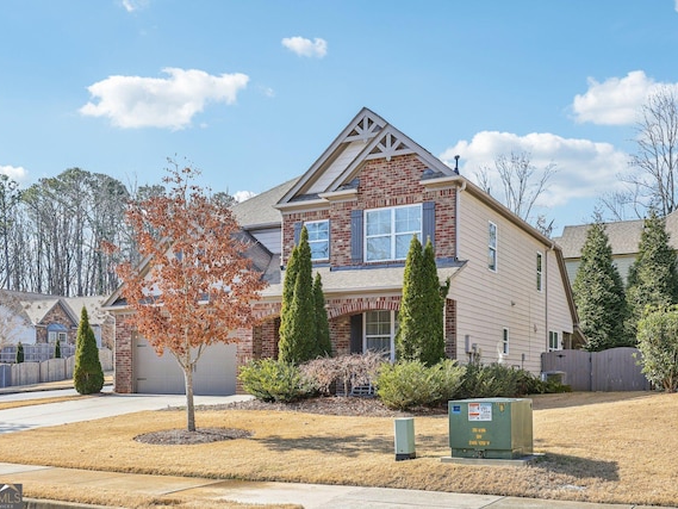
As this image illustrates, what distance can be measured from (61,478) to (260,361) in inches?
381

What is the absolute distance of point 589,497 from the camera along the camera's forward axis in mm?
9373

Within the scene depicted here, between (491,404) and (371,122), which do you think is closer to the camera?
(491,404)

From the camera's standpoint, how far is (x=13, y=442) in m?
15.4

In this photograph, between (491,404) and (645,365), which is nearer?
(491,404)

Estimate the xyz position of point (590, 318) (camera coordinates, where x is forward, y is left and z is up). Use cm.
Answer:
(3463, -1109, -284)

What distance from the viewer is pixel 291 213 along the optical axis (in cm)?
2440

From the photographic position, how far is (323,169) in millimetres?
24058

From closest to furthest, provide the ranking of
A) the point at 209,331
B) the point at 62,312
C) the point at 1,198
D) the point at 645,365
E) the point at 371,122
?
1. the point at 209,331
2. the point at 645,365
3. the point at 371,122
4. the point at 62,312
5. the point at 1,198

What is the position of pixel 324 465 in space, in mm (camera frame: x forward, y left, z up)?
(11811, 217, -3188)

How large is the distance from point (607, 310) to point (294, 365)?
1906 centimetres

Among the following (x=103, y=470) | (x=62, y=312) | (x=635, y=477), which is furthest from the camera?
(x=62, y=312)

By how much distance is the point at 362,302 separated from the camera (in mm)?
21434

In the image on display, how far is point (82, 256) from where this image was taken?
64635 mm

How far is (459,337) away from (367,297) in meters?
2.72

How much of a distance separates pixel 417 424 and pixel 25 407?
13263 mm

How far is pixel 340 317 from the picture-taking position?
2214 cm

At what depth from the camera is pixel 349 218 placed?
903 inches

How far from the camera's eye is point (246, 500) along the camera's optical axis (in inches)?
384

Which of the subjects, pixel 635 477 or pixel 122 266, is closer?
pixel 635 477

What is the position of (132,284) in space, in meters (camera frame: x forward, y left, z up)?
(15.71, 4.16, -0.60)

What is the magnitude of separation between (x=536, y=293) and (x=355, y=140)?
973cm

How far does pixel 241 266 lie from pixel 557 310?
18649 millimetres
